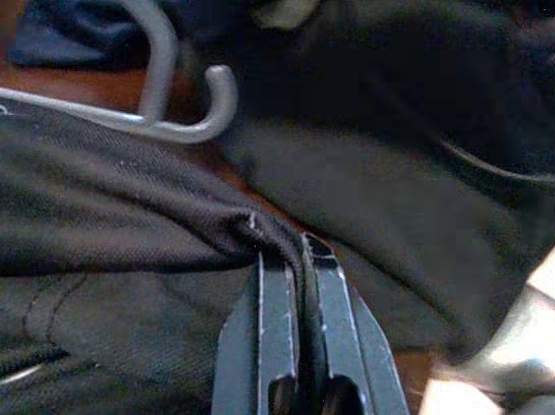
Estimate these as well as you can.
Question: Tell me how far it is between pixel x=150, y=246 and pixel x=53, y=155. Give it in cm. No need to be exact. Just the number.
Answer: 4

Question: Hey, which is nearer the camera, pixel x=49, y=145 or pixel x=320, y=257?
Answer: pixel x=320, y=257

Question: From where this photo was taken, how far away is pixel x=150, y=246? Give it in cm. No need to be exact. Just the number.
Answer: 10

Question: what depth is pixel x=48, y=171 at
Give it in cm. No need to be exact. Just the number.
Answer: 10

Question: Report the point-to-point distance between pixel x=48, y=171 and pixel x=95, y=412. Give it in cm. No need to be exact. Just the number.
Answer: 6

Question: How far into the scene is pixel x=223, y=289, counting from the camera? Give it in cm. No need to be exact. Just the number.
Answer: 10

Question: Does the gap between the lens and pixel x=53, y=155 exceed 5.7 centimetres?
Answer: Yes.

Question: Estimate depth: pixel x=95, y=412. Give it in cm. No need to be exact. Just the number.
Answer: 10

